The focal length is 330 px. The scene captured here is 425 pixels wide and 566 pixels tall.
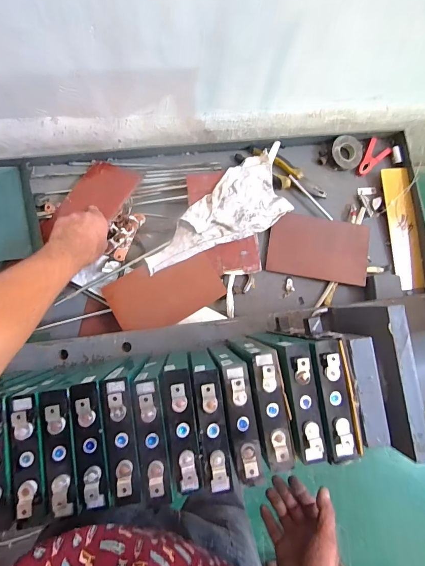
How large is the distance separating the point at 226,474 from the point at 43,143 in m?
1.328

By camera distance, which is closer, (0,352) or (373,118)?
(0,352)

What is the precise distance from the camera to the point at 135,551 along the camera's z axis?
0.939 feet

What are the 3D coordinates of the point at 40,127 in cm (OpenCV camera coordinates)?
(-65.7, -59.6, 122.4)

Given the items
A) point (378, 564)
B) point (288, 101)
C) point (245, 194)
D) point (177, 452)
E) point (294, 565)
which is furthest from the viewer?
point (378, 564)

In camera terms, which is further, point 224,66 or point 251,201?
point 224,66

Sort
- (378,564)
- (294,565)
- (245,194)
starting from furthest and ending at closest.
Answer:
(378,564), (245,194), (294,565)

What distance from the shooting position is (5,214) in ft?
2.139

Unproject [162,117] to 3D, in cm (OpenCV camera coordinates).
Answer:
(-19.1, -63.2, 121.2)

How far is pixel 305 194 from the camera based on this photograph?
2.352 feet

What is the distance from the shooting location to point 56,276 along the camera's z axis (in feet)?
1.385

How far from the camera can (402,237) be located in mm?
744

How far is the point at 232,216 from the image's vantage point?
2.204ft

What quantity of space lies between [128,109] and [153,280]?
857 millimetres

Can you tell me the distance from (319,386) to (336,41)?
1080mm

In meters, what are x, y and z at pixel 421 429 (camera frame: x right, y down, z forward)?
(0.268, 0.187, 0.438)

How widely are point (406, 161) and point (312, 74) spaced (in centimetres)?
59.6

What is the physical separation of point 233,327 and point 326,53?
0.978 metres

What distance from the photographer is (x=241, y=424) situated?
0.394 metres

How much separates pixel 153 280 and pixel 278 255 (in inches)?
10.62

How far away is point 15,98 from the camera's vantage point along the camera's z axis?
1.109 m

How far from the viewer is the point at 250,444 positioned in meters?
0.390

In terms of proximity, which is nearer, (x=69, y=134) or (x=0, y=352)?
(x=0, y=352)
